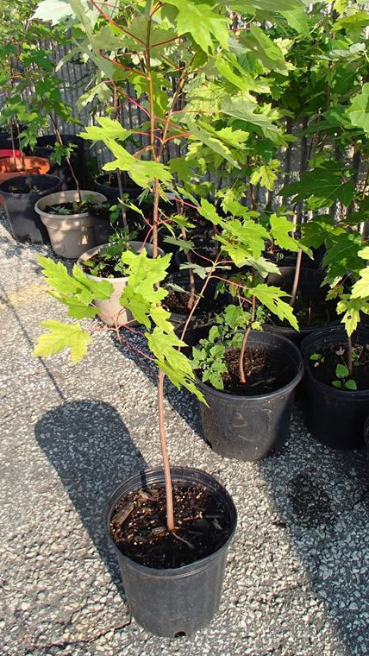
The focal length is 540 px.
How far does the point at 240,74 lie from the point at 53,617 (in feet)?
6.45

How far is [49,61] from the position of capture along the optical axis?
4102 millimetres

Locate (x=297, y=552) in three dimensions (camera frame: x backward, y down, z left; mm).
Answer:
(-2225, 913, -458)

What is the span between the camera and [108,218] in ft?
14.3

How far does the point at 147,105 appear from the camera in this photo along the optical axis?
1.59 meters

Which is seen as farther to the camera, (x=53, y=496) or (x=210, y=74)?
(x=53, y=496)

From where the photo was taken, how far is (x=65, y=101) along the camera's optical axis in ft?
20.8

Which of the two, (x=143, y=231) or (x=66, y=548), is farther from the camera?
(x=143, y=231)

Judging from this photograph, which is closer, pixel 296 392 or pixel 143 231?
pixel 296 392

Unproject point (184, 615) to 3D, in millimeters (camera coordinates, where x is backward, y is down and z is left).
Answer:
(-1877, 982, -1)

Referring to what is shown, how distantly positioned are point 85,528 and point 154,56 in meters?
1.88

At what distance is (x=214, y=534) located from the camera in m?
1.93

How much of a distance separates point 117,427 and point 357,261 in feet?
4.89

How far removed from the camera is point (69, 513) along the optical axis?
95.7 inches

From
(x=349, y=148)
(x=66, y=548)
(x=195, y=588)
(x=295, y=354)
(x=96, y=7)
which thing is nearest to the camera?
(x=96, y=7)

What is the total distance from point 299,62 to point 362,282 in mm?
1431

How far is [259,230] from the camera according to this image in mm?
1660

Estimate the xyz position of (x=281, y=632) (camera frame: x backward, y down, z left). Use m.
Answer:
(-1.96, 1.09, -0.35)

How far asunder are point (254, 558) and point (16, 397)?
1.66 m

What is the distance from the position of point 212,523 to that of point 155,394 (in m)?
1.22

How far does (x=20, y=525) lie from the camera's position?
2.40 meters

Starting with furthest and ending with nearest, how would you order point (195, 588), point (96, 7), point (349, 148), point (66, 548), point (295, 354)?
1. point (349, 148)
2. point (295, 354)
3. point (66, 548)
4. point (195, 588)
5. point (96, 7)

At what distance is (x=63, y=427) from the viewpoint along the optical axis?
115 inches
